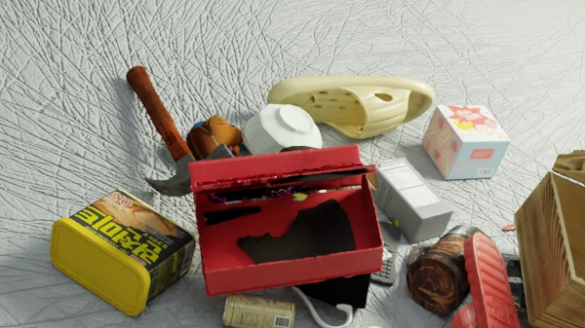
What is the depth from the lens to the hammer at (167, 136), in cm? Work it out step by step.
Edges: (143, 66), (168, 196)
True size parallel to the image plane ~ 18.1 cm
Size in pixels = sqrt((168 - 143)**2 + (196 - 66)**2) = 132 px
Focal length ~ 890 px
Depth = focal length * true size / size in pixels = 890 * 18.1 / 132 = 122.0 cm
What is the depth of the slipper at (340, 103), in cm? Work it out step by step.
Edges: (267, 101), (433, 101)
True size parallel to the image plane ~ 25.4 cm
Size in pixels = 433 - 267 = 166 px
Depth = focal length * true size / size in pixels = 890 * 25.4 / 166 = 136.2 cm
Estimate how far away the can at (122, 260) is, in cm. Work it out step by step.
Edges: (56, 220), (165, 290)
True size parallel to the image plane ~ 14.9 cm
Size in pixels = sqrt((165 - 56)**2 + (290 - 220)**2) = 130 px
Depth = focal length * true size / size in pixels = 890 * 14.9 / 130 = 102.0 cm
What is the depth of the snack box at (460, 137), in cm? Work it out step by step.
Edges: (421, 142), (509, 142)
True size parallel to the image plane ~ 13.8 cm
Size in pixels = 509 - 421 = 88 px
Depth = focal length * true size / size in pixels = 890 * 13.8 / 88 = 139.6 cm
